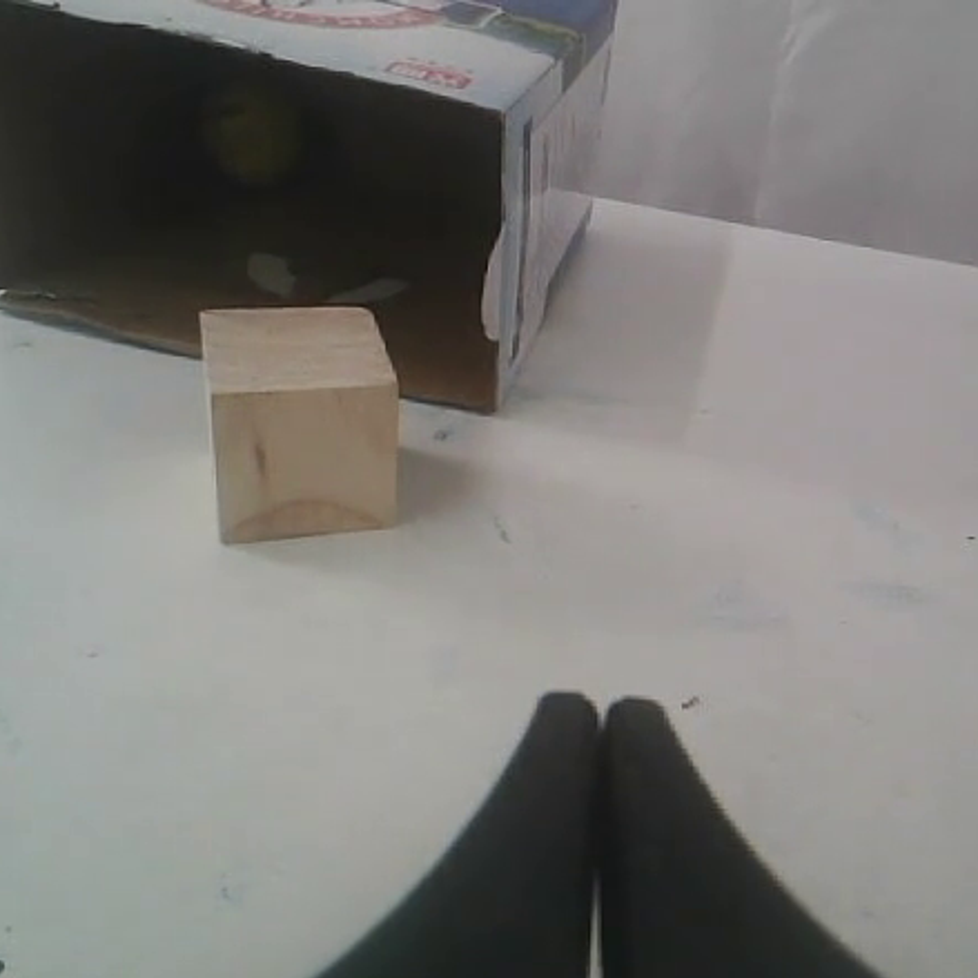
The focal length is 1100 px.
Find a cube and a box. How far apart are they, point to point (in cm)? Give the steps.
Cube: at (297, 422), depth: about 36.5 cm
Box: at (549, 181), depth: about 49.7 cm
Difference in the image plane: about 14.0 cm
Depth difference = 49.7 - 36.5 = 13.2 cm
Straight-line distance = sqrt(difference in the image plane^2 + depth difference^2) = sqrt(14.0^2 + 13.2^2) = 19.2 cm
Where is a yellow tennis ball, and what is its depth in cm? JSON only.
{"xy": [252, 134], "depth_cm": 61.0}
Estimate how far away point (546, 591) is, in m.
0.39
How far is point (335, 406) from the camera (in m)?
0.37
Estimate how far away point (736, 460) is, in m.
0.47
